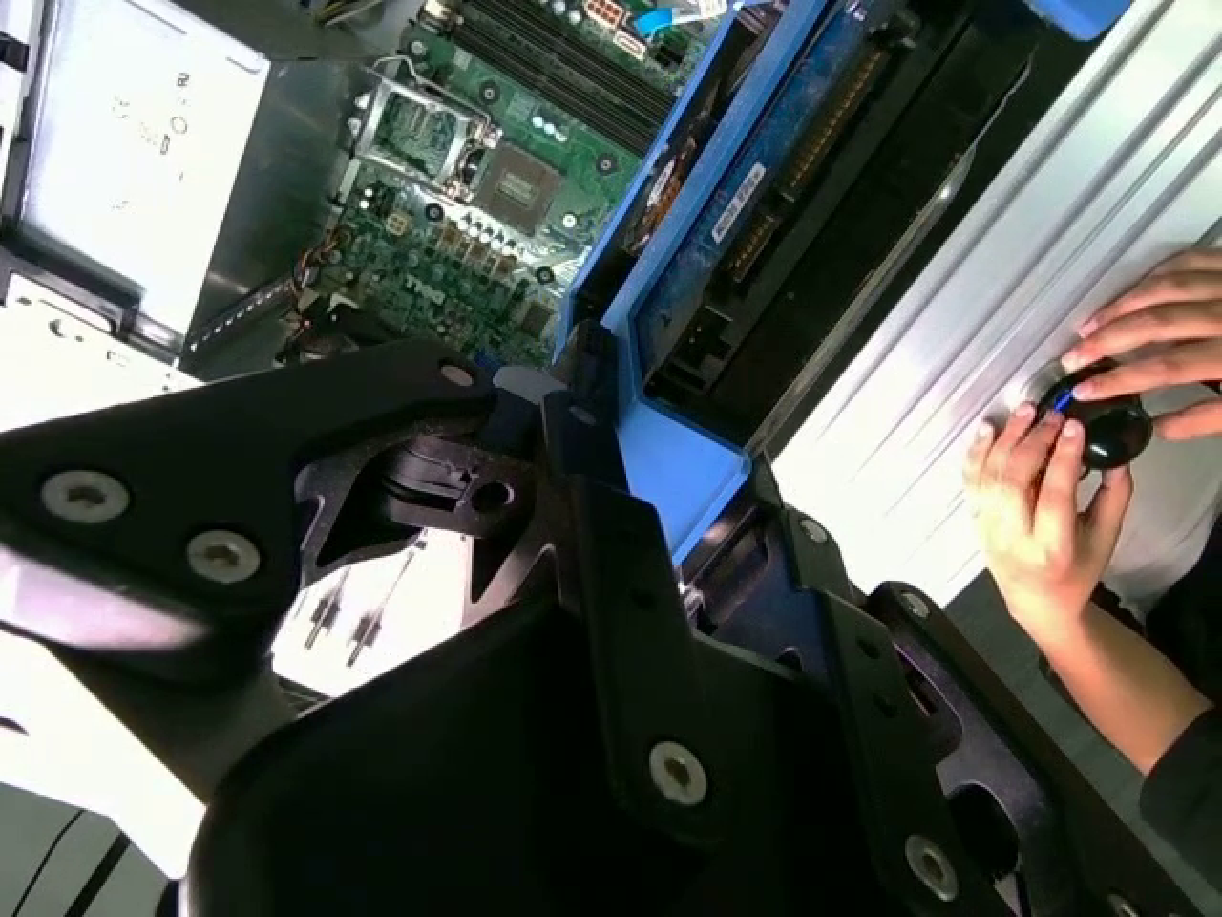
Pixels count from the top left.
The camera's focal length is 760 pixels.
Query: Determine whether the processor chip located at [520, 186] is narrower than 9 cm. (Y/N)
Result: Y
